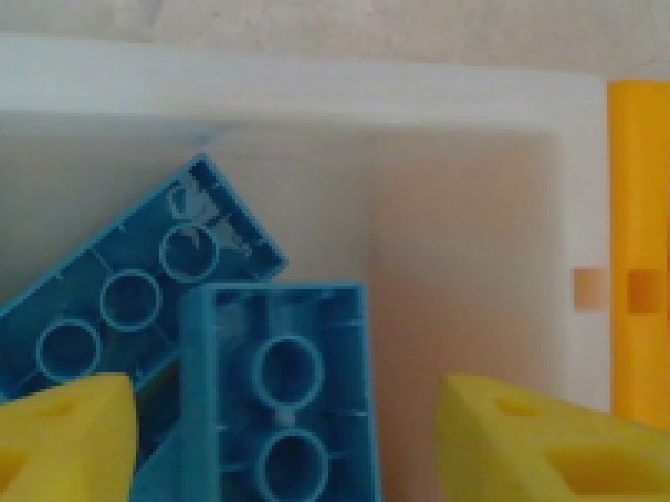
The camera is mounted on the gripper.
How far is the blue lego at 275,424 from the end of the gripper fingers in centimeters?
1.0

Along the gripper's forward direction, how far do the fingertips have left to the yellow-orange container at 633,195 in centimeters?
2.3

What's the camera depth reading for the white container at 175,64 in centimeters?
8.9

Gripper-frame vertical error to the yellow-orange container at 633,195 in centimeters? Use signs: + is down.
-2.2

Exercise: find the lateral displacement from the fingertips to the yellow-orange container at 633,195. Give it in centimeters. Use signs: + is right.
5.7

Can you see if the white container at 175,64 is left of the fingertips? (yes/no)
yes

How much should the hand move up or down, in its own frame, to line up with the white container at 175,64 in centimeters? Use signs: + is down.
-4.6

